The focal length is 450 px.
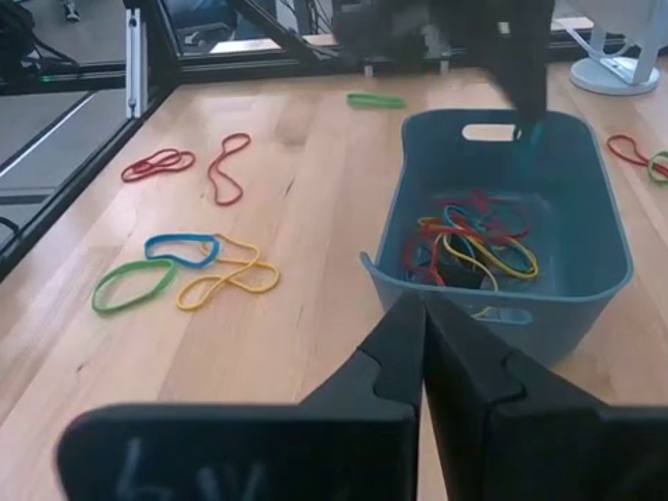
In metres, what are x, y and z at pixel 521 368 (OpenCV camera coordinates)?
(0.029, 0.018, 0.068)

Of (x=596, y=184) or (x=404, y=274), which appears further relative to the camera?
(x=404, y=274)

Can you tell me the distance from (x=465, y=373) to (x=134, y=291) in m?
0.35

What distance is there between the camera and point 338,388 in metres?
0.06

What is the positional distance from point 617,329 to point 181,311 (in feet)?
1.01

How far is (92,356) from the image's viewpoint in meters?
0.33

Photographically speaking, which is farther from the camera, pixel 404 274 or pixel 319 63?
pixel 319 63

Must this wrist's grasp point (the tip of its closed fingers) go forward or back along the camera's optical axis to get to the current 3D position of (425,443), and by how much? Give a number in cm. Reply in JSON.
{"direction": "forward", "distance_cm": 13.7}

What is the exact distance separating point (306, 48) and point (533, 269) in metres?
0.50

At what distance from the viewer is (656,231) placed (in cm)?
33.9

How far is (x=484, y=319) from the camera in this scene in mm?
232

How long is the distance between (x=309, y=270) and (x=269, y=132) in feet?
0.83

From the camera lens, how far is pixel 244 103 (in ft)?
2.07

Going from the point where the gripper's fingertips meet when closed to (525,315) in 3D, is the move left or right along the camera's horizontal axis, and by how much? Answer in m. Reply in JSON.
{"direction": "right", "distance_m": 0.087}

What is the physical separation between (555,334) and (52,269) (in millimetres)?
402

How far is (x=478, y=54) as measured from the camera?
0.24 meters

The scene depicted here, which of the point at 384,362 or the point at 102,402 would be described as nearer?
the point at 384,362

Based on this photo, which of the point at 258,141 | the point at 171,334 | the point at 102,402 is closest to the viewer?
the point at 102,402

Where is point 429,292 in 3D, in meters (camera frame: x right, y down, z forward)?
(0.048, 0.021, 0.223)

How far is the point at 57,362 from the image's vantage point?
0.33 meters

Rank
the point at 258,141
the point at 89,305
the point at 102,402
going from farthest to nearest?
the point at 258,141, the point at 89,305, the point at 102,402

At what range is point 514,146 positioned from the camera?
365 mm

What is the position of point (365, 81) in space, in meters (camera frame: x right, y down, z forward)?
(0.046, -0.240, 0.638)

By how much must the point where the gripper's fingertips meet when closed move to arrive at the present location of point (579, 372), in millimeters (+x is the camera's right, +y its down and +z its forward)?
(128, 55, 153)

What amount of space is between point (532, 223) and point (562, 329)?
0.513ft

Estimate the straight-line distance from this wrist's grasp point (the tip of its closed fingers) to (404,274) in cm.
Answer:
22.9

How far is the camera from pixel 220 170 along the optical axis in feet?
1.64
